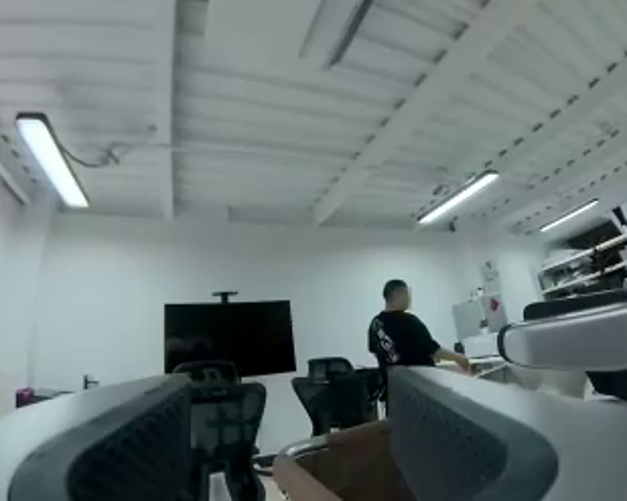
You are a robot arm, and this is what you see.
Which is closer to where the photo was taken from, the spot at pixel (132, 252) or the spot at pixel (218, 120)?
spot at pixel (218, 120)

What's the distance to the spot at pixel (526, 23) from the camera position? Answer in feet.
5.2

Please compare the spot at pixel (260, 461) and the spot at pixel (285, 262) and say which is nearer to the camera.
spot at pixel (260, 461)

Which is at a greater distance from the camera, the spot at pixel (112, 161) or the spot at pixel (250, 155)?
spot at pixel (250, 155)

